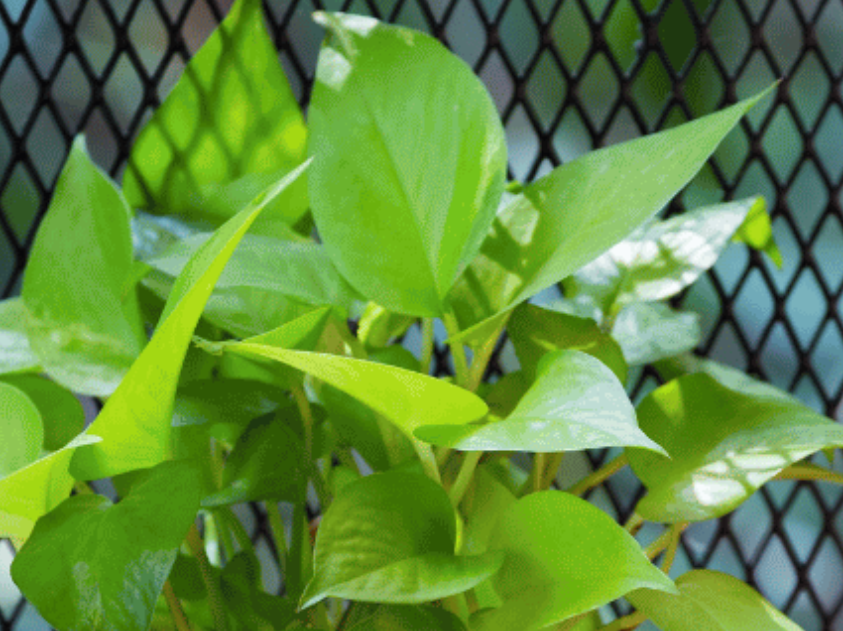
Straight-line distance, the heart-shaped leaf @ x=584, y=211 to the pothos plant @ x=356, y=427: 4 inches.
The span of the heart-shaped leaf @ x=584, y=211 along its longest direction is 5 inches.
